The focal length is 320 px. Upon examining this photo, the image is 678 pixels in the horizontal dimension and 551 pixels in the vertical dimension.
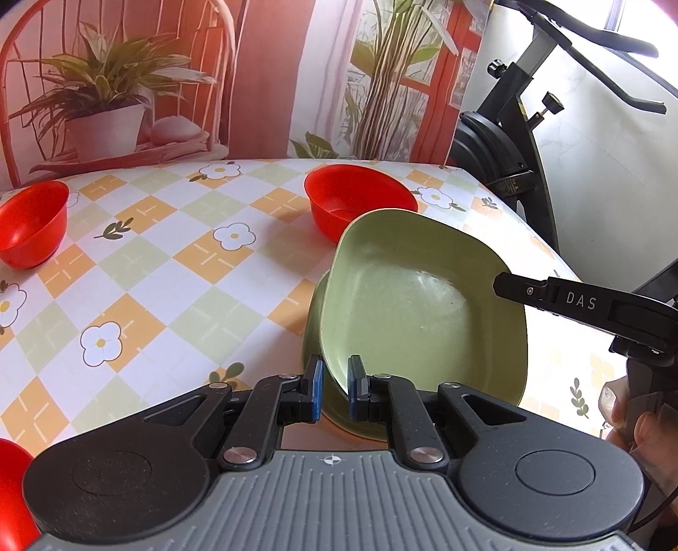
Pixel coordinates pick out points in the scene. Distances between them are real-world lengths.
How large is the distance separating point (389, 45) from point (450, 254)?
489mm

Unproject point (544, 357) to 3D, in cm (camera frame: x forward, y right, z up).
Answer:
(27.7, 22.4, -7.6)

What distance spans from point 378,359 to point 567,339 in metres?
0.288

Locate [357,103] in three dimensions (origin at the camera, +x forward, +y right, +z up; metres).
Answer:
(0.538, 0.046, 0.351)

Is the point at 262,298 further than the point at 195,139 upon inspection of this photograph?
No

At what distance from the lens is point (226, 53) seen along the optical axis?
37.4 centimetres

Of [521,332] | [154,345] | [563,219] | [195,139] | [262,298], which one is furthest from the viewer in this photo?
[563,219]

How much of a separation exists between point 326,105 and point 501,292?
489 mm

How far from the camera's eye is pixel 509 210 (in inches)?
19.54

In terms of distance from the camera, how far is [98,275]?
0.237 meters

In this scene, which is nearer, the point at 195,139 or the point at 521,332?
the point at 521,332

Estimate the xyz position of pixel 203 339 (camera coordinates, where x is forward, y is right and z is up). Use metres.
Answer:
(0.225, -0.099, -0.041)

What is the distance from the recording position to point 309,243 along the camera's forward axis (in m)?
0.320

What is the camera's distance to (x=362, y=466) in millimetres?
56

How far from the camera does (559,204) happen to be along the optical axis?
794 millimetres

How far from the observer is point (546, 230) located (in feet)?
2.051

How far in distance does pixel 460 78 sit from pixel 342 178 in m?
0.483

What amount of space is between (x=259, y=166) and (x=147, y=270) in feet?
0.758

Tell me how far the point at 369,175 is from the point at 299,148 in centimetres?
28.3

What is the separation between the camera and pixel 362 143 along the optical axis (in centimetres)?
61.5

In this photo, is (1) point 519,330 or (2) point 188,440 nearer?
(2) point 188,440

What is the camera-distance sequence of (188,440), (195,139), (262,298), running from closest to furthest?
(188,440) → (262,298) → (195,139)

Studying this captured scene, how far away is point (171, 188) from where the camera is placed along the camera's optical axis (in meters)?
0.345
